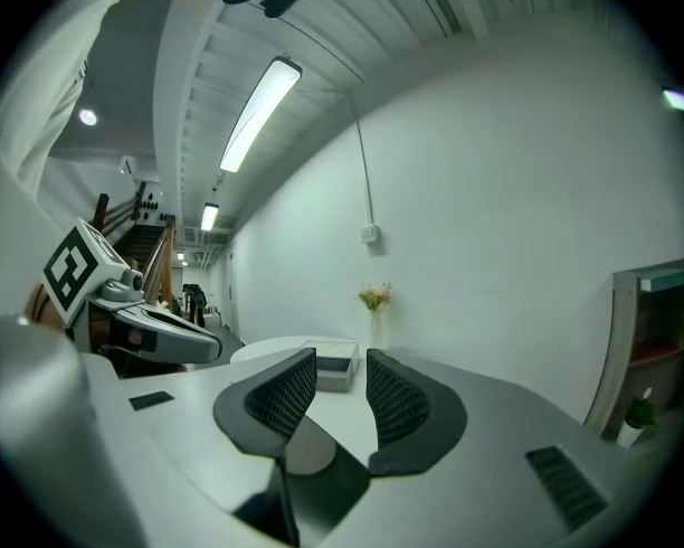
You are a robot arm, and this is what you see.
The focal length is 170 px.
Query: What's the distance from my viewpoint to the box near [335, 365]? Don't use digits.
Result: six hundred two millimetres
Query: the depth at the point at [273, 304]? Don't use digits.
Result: one thousand seven hundred twenty-two millimetres
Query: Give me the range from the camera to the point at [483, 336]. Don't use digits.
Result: five hundred seven millimetres
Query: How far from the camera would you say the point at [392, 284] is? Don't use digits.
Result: seven hundred eighty-three millimetres
